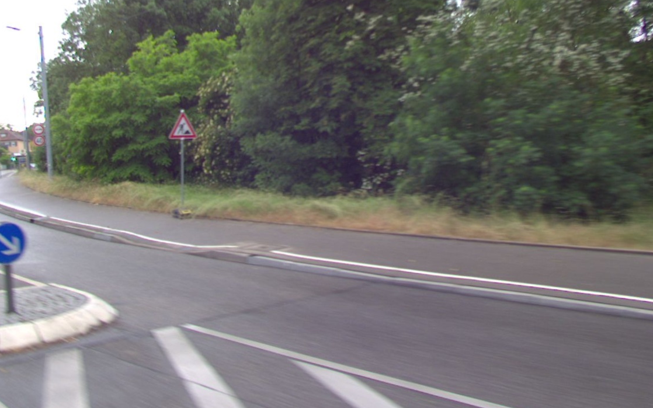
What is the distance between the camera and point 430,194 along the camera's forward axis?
1531cm

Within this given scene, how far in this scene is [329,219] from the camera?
1370 centimetres

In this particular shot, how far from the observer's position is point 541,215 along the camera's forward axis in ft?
38.5

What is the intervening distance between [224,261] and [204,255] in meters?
0.60

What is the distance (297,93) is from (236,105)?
2.20m

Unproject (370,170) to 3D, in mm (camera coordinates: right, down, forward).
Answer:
(1443, -1119, 19620)

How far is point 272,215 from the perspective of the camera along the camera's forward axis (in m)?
14.8

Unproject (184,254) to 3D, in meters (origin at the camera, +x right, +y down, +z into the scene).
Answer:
(-2.89, 0.99, 11.62)

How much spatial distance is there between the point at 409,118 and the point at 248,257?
20.2 feet

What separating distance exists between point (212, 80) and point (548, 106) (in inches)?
579

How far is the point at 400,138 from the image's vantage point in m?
17.2

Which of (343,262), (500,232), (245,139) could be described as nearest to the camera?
(343,262)

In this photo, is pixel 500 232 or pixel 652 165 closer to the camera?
pixel 500 232

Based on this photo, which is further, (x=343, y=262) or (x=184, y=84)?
(x=184, y=84)

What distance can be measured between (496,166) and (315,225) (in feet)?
14.0

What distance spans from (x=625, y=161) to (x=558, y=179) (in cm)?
171

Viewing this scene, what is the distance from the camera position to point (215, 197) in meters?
19.5

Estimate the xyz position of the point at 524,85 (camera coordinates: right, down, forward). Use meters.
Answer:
(4.81, -2.83, 14.56)

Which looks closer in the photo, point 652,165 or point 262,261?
point 262,261

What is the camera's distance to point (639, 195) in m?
12.2

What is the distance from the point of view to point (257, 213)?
15.5 meters

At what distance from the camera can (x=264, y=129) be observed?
20.1 meters

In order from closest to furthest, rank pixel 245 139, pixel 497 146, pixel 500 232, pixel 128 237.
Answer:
pixel 500 232 < pixel 128 237 < pixel 497 146 < pixel 245 139
